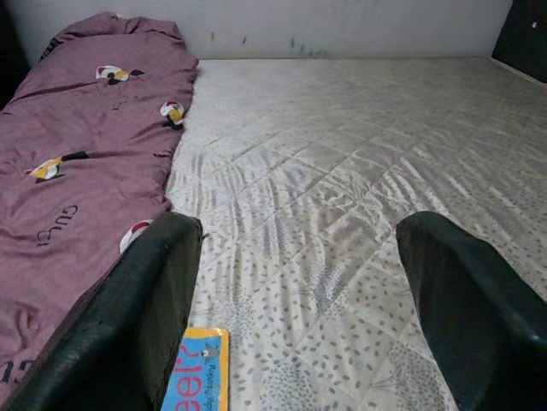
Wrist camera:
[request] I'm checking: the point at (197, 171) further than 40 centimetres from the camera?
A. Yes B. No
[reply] A.
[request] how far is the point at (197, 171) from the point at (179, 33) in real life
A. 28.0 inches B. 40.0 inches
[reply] A.
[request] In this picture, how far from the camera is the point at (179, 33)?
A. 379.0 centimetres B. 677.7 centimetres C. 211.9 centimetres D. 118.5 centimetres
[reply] D.
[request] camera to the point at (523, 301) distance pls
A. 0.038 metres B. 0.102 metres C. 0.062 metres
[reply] C.
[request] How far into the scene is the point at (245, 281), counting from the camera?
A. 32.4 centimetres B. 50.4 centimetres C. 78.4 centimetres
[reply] B.
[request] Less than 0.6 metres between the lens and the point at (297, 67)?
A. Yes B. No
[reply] B.
